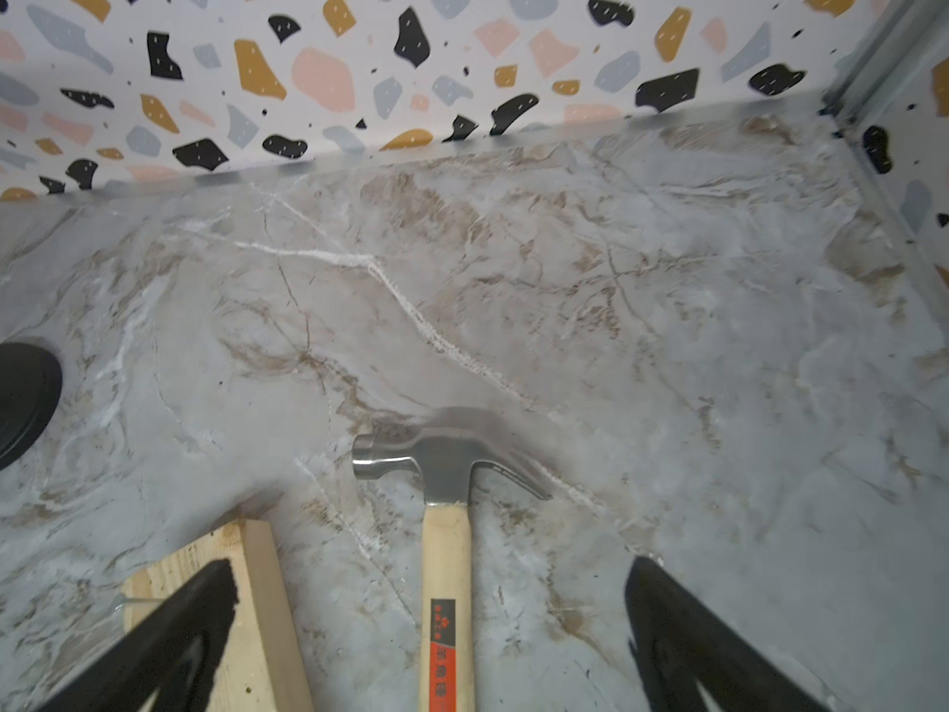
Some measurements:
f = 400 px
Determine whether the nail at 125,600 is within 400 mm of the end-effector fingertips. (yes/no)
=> yes
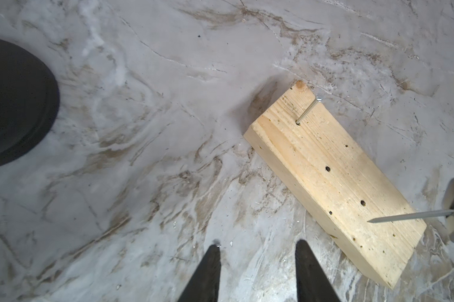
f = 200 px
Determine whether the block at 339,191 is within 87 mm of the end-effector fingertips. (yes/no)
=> no
